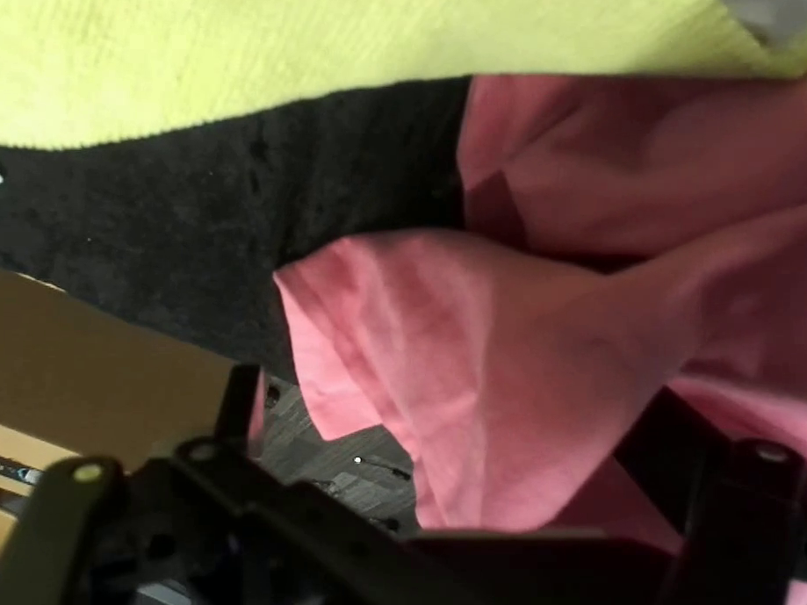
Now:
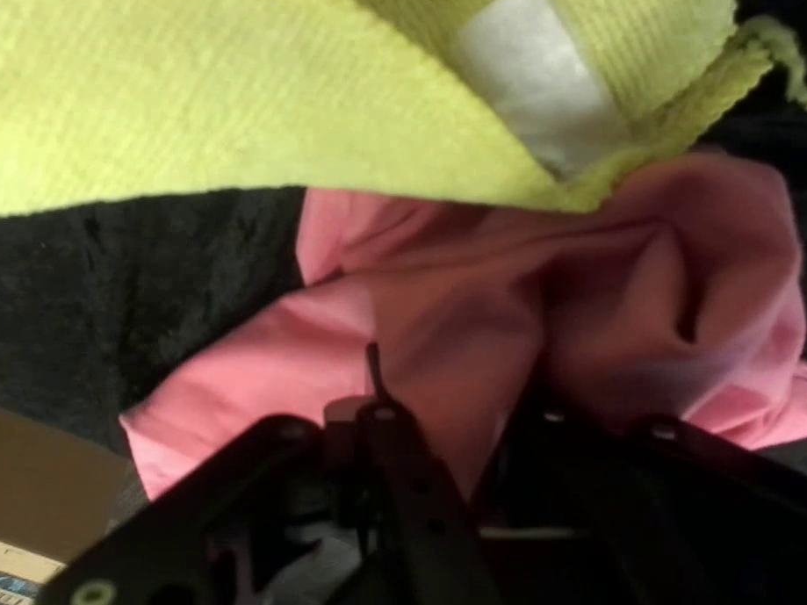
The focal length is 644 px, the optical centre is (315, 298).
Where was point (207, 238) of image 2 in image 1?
[363, 151]
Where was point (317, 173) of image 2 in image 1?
[502, 54]
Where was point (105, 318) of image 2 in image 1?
[266, 240]
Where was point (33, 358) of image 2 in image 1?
[201, 285]
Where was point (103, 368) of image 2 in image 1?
[262, 290]
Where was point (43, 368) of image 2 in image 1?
[209, 294]
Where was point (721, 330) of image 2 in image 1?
out of view
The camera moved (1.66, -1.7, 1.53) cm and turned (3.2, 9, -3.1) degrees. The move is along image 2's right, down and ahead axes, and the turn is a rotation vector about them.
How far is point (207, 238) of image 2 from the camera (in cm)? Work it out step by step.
Match in image 1: (363, 151)
Lens distortion: small
With the camera's turn undone = (363, 151) rotated by (-3.2, -9, 3.1) degrees = (269, 189)
Disparity in x = 269 - 207 = 62 px
Pixels from centre = 269 - 315 = -46 px
Depth = (focal length * move right - pixels from centre * move ahead) / disparity = (644 * 1.66 - (-46) * 1.53) / 62 = (1069.04 - (-70.38)) / 62 = 1139.42 / 62 = 18.4 cm
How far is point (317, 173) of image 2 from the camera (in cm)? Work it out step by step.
Match in image 1: (502, 54)
Lens distortion: small
With the camera's turn undone = (502, 54) rotated by (-3.2, -9, 3.1) degrees = (405, 109)
Disparity in x = 405 - 317 = 88 px
Pixels from centre = 405 - 315 = 90 px
Depth = (focal length * move right - pixels from centre * move ahead) / disparity = (644 * 1.66 - 90 * 1.53) / 88 = (1069.04 - 137.7) / 88 = 931.34 / 88 = 10.6 cm
